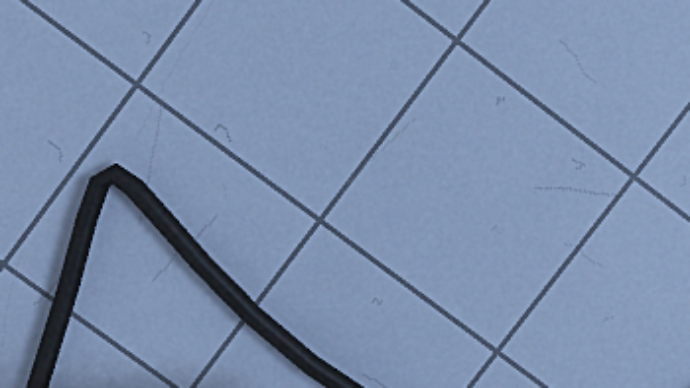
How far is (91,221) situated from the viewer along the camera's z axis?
0.597 ft

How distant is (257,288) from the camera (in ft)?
0.612

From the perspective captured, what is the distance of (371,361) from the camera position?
0.188 m

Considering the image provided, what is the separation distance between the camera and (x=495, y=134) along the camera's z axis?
0.182 m

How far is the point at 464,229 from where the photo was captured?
0.184 meters

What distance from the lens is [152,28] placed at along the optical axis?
0.180m

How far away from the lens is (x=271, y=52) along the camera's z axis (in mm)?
181

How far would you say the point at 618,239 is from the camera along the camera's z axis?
0.184m

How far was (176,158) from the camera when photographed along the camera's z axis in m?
0.184
